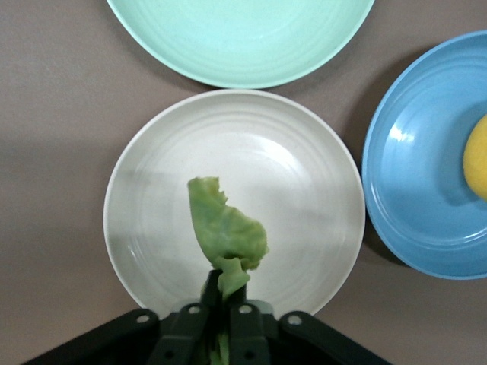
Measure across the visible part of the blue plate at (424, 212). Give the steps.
Actual size ≈ 16.5 cm
Edge pixels: (424, 55), (424, 272)
Apparent size = 272 - 55 = 217 px
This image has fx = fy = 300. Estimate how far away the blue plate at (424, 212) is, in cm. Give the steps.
Depth = focal length · actual size / apparent size = 300 · 16.5 / 217 = 22.8 cm
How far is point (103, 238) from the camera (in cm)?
24.1
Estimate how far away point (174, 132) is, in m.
0.217
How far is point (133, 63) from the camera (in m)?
0.220
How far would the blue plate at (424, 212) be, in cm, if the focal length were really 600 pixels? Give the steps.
Depth = focal length · actual size / apparent size = 600 · 16.5 / 217 = 45.6 cm
